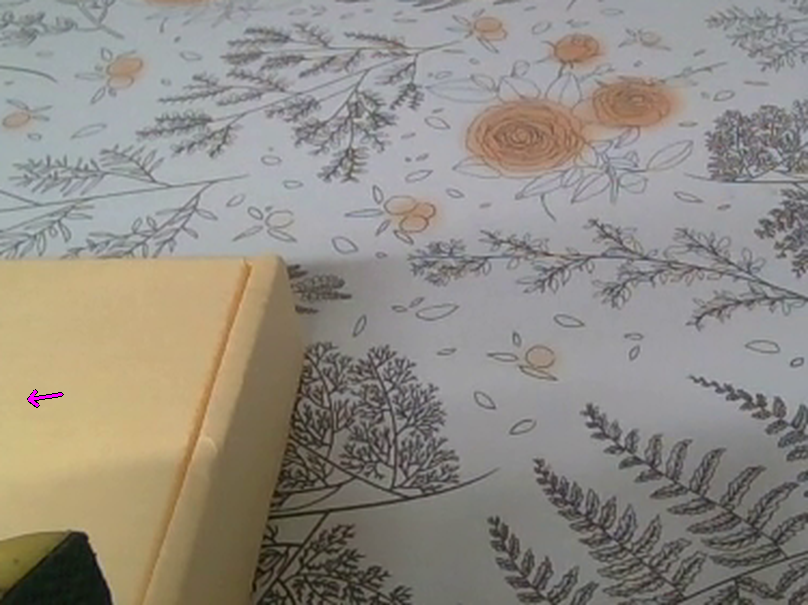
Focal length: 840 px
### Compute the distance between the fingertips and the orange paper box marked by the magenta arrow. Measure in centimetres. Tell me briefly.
Approximately 11.6 centimetres.

